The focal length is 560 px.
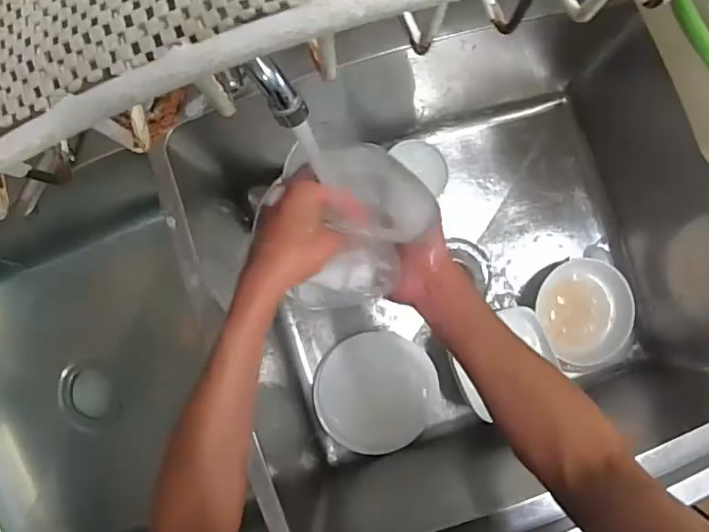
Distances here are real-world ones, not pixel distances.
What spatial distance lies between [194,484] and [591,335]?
0.740 m

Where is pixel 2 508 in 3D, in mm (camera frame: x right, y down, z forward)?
(-596, 394, 741)

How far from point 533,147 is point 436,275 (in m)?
0.532

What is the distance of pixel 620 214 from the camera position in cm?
92.4

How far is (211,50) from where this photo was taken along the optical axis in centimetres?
9.0

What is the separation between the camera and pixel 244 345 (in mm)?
422

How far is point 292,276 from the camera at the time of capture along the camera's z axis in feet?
1.473

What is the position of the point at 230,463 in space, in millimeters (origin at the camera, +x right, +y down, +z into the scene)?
(-97, 152, 408)

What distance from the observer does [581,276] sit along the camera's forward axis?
90.4cm

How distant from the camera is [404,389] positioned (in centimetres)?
88.6

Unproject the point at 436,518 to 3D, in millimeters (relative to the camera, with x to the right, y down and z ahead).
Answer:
(125, 382, 783)

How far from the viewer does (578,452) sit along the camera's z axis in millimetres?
388

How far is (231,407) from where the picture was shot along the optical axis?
415 mm

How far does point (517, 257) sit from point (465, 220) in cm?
11.0

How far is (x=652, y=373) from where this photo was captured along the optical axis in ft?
2.958
